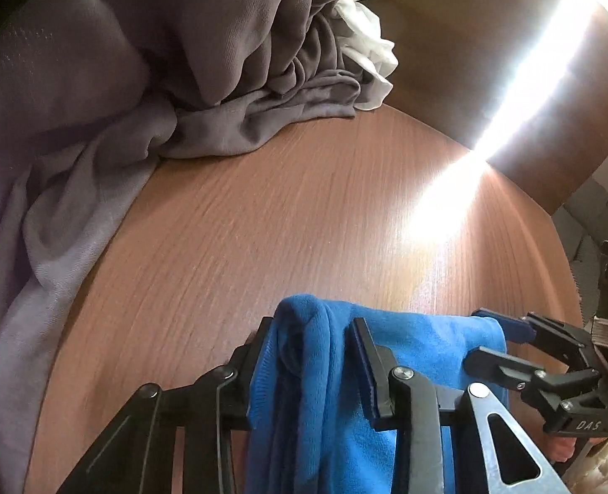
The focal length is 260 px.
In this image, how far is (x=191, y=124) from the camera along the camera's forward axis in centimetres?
15.6

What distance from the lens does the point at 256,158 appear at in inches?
7.78

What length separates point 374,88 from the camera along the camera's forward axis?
27.2 centimetres

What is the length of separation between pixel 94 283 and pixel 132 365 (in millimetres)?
55

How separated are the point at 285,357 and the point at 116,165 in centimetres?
15.0

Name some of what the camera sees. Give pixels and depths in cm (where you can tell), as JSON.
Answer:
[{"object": "blue pants", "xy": [316, 394], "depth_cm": 8.8}, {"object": "dark wooden wall", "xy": [462, 52]}]

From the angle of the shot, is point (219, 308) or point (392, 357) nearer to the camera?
point (392, 357)

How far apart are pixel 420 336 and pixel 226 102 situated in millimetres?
199

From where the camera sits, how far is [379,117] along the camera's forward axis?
0.301m

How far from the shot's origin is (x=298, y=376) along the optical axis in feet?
0.343

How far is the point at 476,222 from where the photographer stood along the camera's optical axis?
241mm

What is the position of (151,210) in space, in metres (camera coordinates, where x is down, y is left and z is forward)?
(-0.025, 0.101, 0.150)

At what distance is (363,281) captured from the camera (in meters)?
0.165

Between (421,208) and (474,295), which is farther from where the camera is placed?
(421,208)

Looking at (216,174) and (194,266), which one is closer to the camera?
(194,266)

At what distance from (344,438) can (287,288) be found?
8.8 centimetres

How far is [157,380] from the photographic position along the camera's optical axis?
0.103 meters

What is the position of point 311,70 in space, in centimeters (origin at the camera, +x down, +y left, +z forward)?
(-16.8, -0.5, 20.5)
